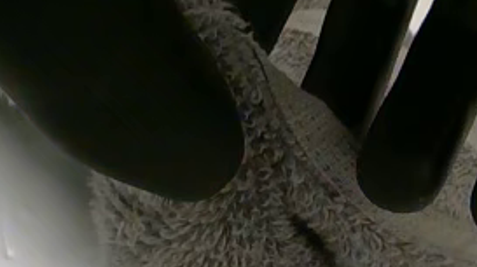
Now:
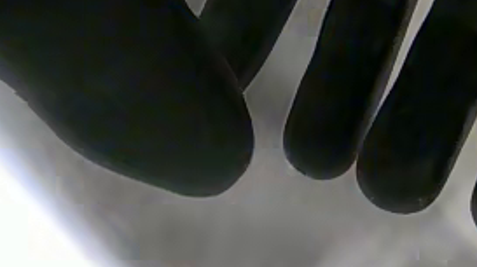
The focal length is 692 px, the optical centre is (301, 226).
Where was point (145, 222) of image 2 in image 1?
hidden
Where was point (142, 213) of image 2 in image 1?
hidden
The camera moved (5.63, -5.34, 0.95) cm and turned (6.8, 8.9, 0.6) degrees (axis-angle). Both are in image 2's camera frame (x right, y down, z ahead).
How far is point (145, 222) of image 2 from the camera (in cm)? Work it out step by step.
Same point in image 1: hidden, so can't triangulate
Depth ≈ 39.3 cm
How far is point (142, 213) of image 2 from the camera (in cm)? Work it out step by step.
Same point in image 1: hidden, so can't triangulate
Depth ≈ 39.7 cm
